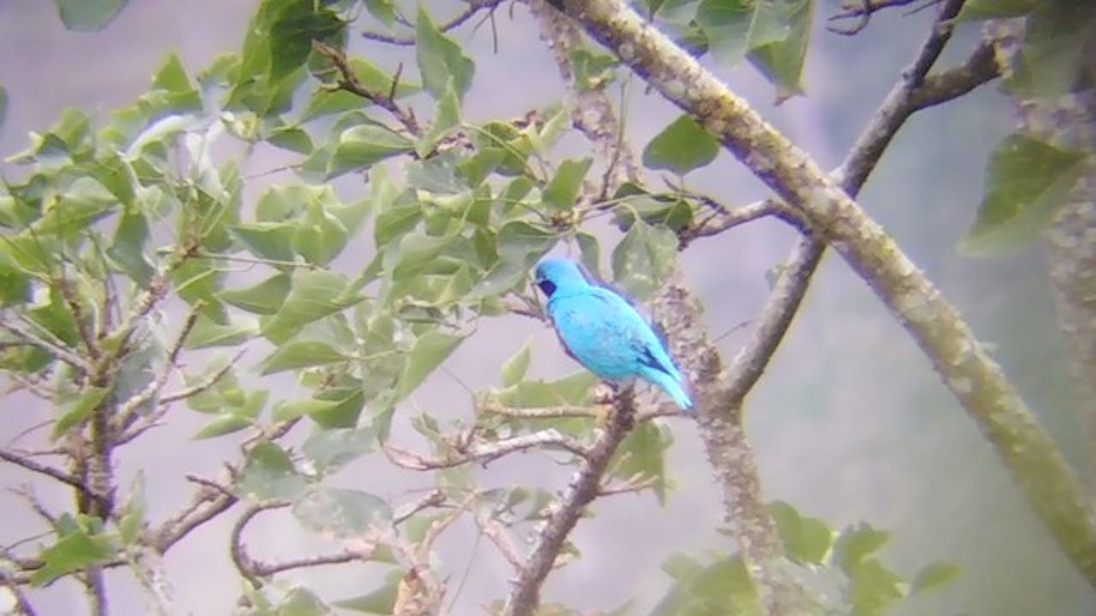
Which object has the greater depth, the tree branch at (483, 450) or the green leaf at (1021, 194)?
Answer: tree branch
